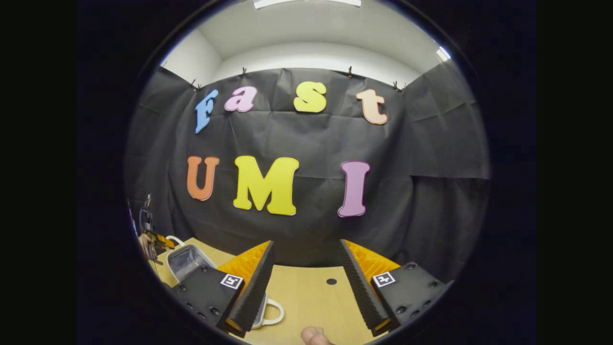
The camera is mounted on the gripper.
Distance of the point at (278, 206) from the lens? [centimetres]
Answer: Seen from the camera, the point at (278, 206) lies at a depth of 76.9 cm.
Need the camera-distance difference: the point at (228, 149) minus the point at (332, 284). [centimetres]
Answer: The camera's distance to the point at (228, 149) is greater than its distance to the point at (332, 284) by 16.9 cm.
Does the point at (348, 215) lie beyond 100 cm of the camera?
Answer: no
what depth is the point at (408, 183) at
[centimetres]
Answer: From where the picture was taken, the point at (408, 183) is about 80.8 cm away.
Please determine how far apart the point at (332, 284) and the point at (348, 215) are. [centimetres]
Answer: The segment joining the point at (332, 284) and the point at (348, 215) has a length of 42.4 cm.
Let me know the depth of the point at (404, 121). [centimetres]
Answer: The distance from the camera to the point at (404, 121) is 82.8 cm.
